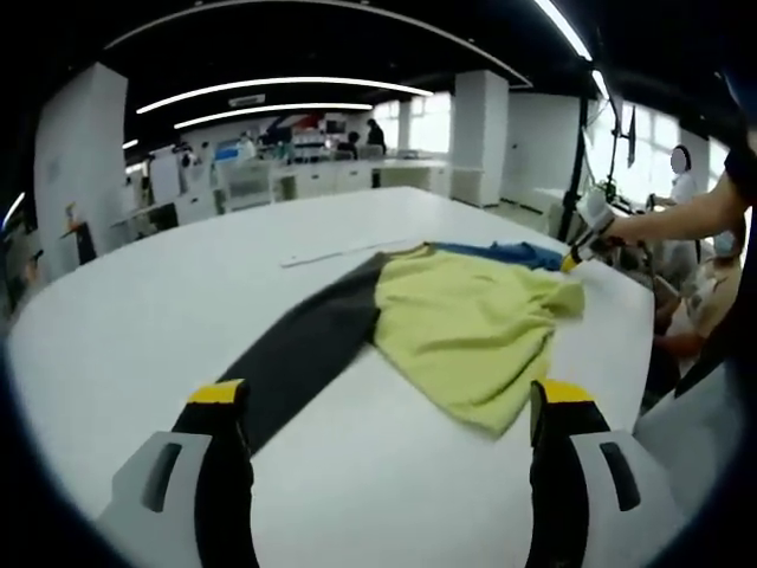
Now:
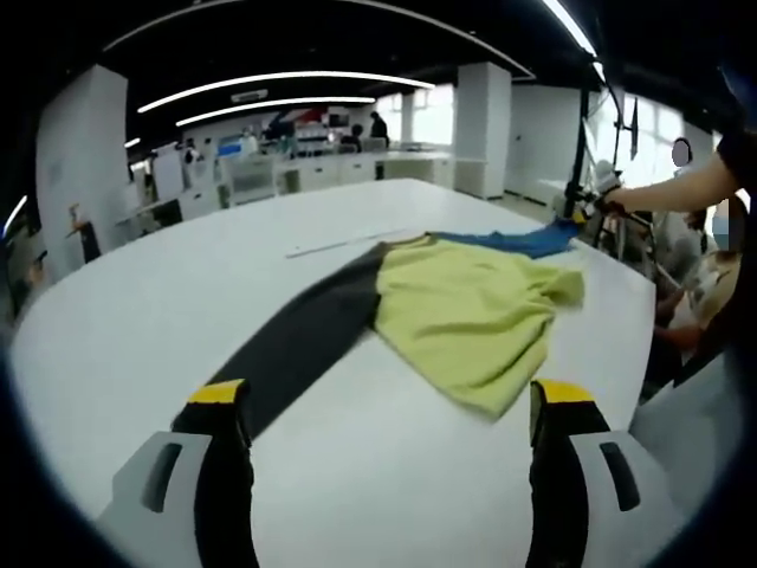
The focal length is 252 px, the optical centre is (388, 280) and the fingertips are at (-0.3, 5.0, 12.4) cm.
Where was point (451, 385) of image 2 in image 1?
[452, 402]
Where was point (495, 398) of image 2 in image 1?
[496, 415]
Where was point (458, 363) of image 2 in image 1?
[459, 380]
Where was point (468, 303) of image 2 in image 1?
[468, 317]
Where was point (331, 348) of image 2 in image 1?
[330, 364]
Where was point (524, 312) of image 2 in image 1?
[525, 326]
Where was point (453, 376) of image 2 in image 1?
[454, 393]
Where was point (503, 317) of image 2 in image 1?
[503, 331]
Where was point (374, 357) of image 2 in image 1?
[373, 374]
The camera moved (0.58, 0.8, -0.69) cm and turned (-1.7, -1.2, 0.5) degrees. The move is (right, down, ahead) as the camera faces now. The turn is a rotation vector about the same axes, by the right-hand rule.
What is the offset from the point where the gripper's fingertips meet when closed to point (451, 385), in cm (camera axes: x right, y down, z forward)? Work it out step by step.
Match in image 1: (452, 402)
Lens distortion: too large to triangulate
Estimated depth ≈ 23.1 cm
Right of the camera ≈ 6.2 cm
Down from the camera ≈ 10.5 cm
From the fingertips = (right, down, depth) - fingertips = (6.2, 10.5, 23.1) - (-0.3, 5.0, 12.4) = (6.5, 5.5, 10.7) cm
Between the fingers? no
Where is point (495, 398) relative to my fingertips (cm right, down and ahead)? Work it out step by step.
Match in image 1: (496, 415)
Lens distortion: too large to triangulate
Estimated depth ≈ 21.2 cm
Right of the camera ≈ 10.5 cm
Down from the camera ≈ 11.6 cm
From the fingertips = (right, down, depth) - fingertips = (10.5, 11.6, 21.2) - (-0.3, 5.0, 12.4) = (10.8, 6.6, 8.8) cm
Between the fingers? no
